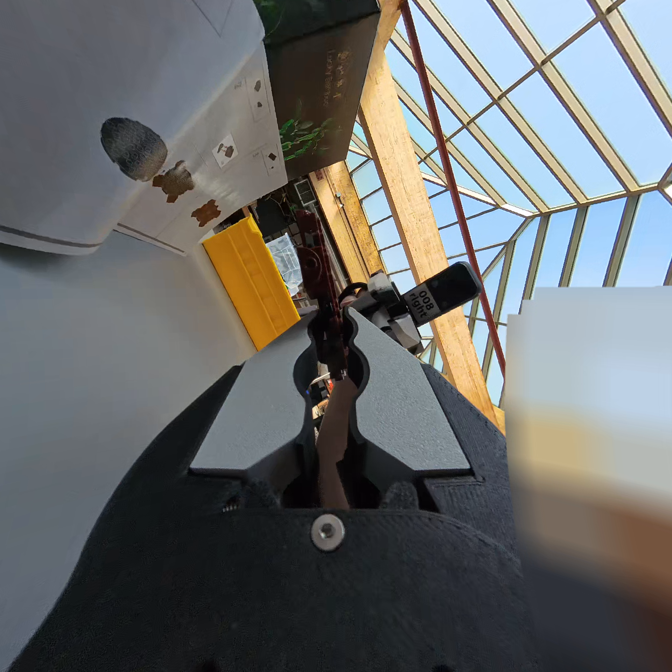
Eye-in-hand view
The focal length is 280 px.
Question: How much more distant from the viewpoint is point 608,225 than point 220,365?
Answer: 4.43 m

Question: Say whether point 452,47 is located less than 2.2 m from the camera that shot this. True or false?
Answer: false

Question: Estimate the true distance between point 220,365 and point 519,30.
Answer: 5.60 m

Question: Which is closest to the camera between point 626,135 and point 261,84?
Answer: point 261,84

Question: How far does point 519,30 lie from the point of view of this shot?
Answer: 3.54 m

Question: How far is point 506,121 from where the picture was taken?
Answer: 4.73 m

